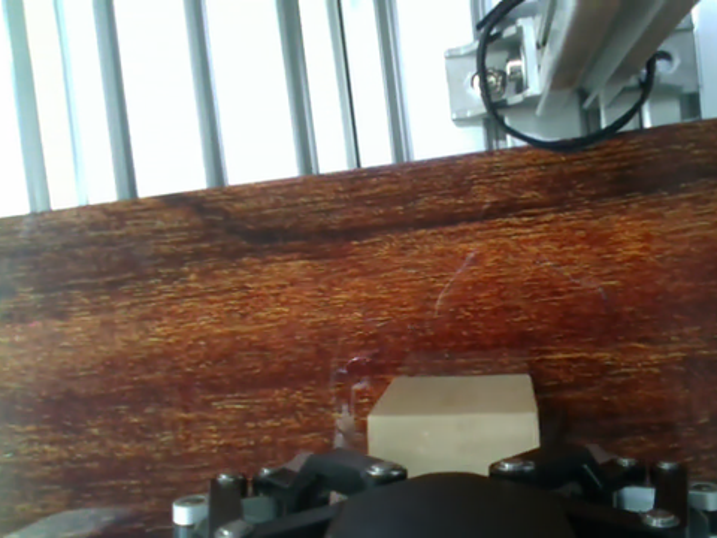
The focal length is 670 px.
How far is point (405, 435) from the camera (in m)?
0.229
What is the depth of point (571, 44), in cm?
17.7
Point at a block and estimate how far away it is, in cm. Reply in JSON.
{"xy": [450, 423], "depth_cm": 22.8}
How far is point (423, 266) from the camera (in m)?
0.287
